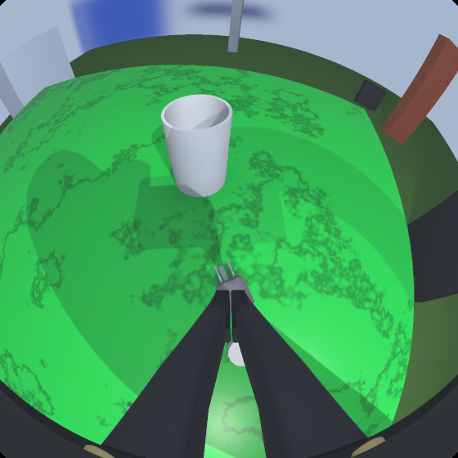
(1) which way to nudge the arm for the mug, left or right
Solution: left
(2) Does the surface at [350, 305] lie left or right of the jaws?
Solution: right
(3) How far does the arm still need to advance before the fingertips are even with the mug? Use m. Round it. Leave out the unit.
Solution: 0.04
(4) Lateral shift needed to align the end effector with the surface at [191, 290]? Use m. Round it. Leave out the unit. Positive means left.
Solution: +0.04
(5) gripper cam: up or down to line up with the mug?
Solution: up
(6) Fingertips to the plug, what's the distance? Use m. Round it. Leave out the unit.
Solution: 0.05
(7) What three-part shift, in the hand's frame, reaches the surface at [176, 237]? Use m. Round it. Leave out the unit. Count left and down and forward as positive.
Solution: +0.06, -0.04, +0.10
